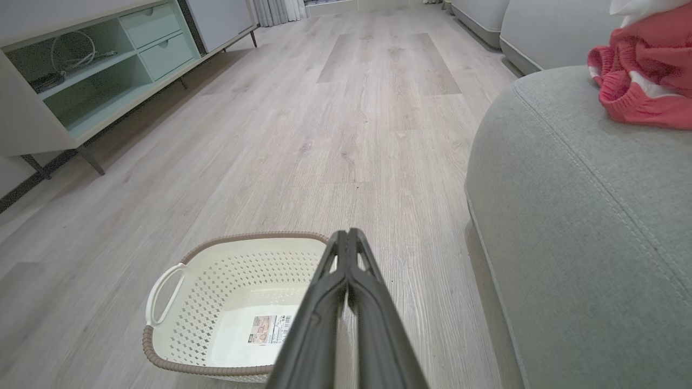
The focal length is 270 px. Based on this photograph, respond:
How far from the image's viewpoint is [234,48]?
106.10 inches

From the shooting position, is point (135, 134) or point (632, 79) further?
point (135, 134)

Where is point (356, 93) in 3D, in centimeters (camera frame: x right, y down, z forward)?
(5.8, -53.4, 140.7)

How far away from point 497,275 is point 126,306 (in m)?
0.798

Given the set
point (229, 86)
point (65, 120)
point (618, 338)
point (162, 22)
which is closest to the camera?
point (618, 338)

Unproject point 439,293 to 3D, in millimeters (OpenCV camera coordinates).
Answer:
(191, 199, 545)

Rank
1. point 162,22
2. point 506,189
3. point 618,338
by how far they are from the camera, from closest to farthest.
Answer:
point 618,338 → point 506,189 → point 162,22

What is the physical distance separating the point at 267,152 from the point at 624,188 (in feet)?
3.329

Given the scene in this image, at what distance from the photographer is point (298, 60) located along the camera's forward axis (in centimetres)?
205.2

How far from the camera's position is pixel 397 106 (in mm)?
1218

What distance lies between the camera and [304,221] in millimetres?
750

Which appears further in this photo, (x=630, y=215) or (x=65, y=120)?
(x=65, y=120)

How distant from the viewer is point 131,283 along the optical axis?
0.674m

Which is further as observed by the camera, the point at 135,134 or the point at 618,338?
the point at 135,134

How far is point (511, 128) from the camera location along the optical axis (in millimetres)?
395

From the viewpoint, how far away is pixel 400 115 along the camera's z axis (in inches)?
45.15

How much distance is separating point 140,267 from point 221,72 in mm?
1838

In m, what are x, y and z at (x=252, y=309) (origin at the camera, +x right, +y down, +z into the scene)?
(-0.194, 0.239, 0.558)

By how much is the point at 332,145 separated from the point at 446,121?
460mm

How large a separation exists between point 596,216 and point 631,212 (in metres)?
0.026

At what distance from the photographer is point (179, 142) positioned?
4.090ft

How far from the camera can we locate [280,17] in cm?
342.9

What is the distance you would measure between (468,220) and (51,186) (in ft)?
5.478
